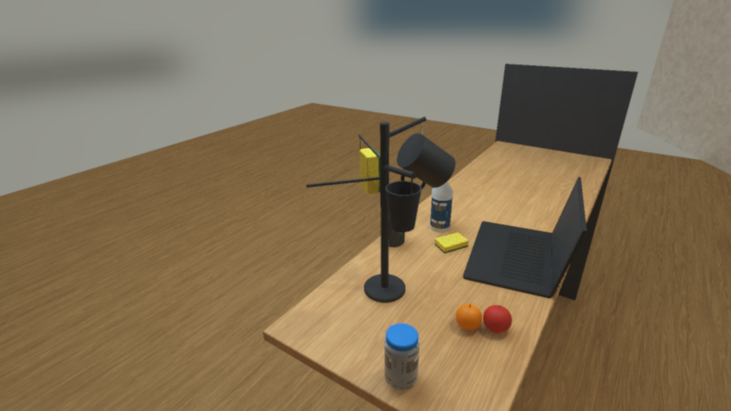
In terms of depth, which comes first from the camera: the sponge seen at 369,170 or the laptop seen at 529,251? Tell me briefly.
Answer:
The sponge is nearer the lens.
For this image, is the camera closer to the spot at 575,214 or not, when compared with the spot at 392,363?
Answer:
no
Camera distance of the mug seen at 426,161? Tell me briefly.
Answer:
I'd say 92.6cm.
How far into the scene is the spot at 452,306, counting from the camera? Tell me briefly.
Answer:
The depth is 104.7cm.
Tell me the distance from the viewpoint to the spot at 72,351. Tell me briefly.
Answer:
It's about 207.9cm away.
The spot at 87,351 farther than the spot at 684,399 by? Tell me briefly.
Answer:
That's about 31.6cm.
